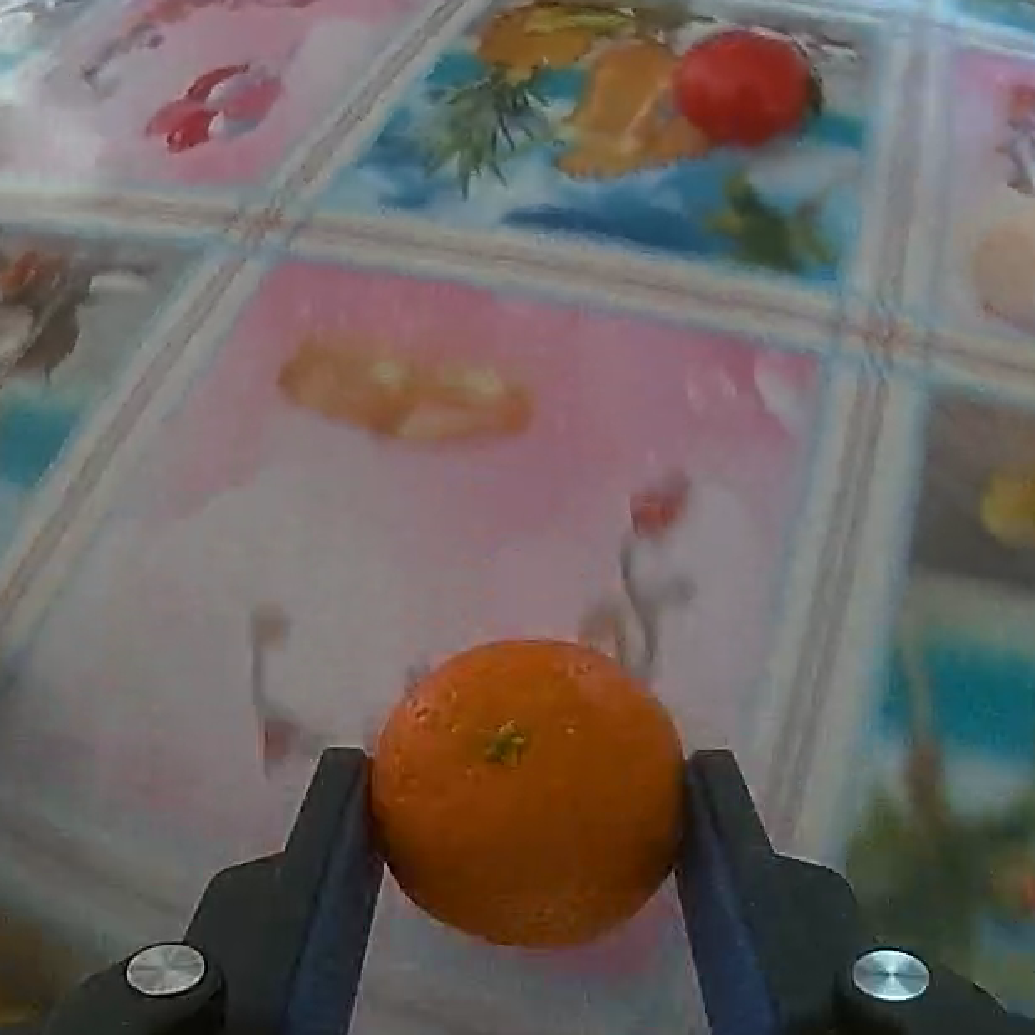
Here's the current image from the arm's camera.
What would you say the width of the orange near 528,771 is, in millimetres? 34 mm.
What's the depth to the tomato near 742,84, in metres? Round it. 0.22 m.
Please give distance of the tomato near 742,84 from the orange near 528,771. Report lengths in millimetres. 181 mm.
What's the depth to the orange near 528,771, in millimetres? 104 mm.
